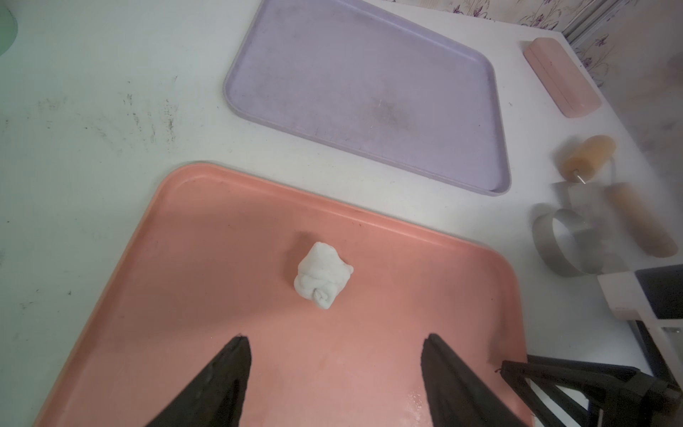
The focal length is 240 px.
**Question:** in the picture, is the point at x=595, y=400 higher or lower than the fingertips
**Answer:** lower

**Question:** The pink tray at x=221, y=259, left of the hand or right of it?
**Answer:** left

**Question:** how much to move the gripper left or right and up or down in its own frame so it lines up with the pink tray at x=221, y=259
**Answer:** left: 10.6 centimeters / down: 4.7 centimeters

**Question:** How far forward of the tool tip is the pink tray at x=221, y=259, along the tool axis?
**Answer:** approximately 11.3 centimeters

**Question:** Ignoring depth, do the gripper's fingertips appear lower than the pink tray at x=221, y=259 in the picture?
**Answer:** yes

